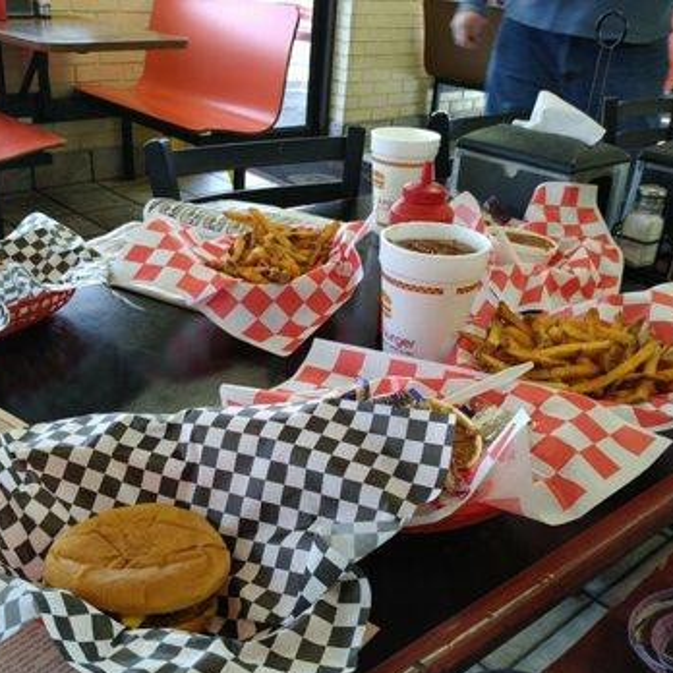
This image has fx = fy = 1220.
What's the front-to-back distance from the point at x=37, y=606 to the point at x=292, y=459, relative to the camera? A rough figure will do. Spell it out.
One hundred nine millimetres.
Between the point at x=202, y=480 and the point at x=205, y=374, what's closest to the camera?
The point at x=202, y=480.
What's the z-distance of the hamburger bun near x=142, y=563 from the camera? A rough figure will do. Spell it out.
Seven hundred sixty-two millimetres.
